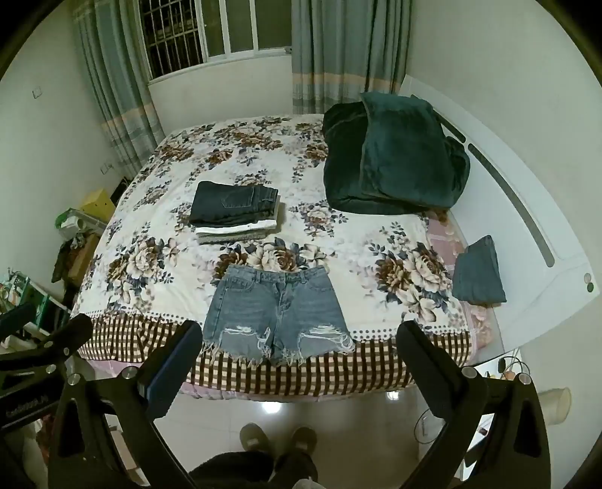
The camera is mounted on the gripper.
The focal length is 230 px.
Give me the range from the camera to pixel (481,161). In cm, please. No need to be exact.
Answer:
76 centimeters
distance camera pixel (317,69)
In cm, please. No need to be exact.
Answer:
134 centimeters
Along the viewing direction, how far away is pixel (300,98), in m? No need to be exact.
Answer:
1.55 meters
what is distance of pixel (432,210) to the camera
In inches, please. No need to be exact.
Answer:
39 inches
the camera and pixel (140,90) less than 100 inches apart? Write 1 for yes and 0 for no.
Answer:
1
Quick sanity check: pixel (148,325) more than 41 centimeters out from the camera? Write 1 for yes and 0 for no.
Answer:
1
